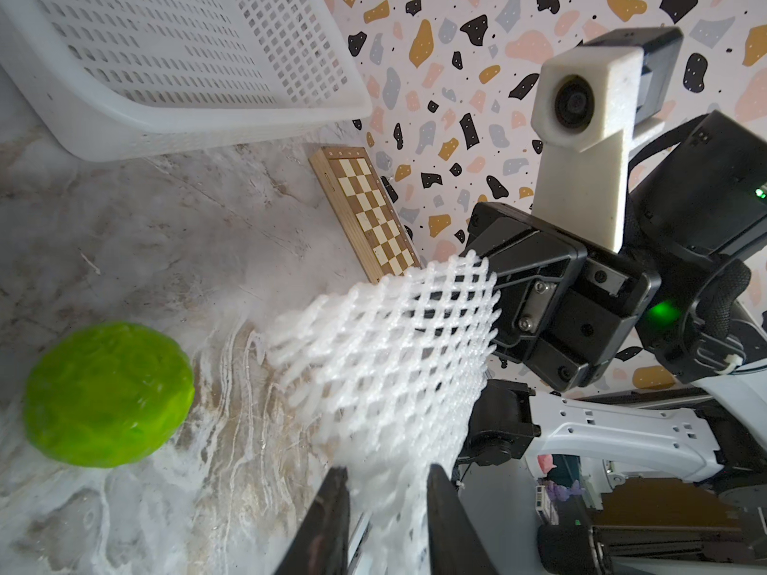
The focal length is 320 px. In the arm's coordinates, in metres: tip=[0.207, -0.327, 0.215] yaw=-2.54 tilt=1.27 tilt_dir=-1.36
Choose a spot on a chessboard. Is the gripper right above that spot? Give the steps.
Chessboard: pixel (342, 166)
Going straight down, the gripper lands at: (136, 514)
Error right in the image ≈ 0.087 m
Error up in the image ≈ 0.395 m
Image right, in the arm's axes = (cos(yaw), sin(yaw)) = (cos(-2.54), sin(-2.54)) = (-0.824, -0.566)
Image up, in the arm's axes = (-sin(yaw), cos(yaw)) = (0.566, -0.824)
Move = error right * image right + error up * image up = 0.087 * (-0.824, -0.566) + 0.395 * (0.566, -0.824) = (0.152, -0.375) m
New position = tip + move = (0.207, -0.327) + (0.152, -0.375) = (0.359, -0.702) m
Length of the move = sqrt(0.152^2 + (-0.375)^2) = 0.405 m
Lined up (within 0.02 m)? 0.405 >= 0.02, so no
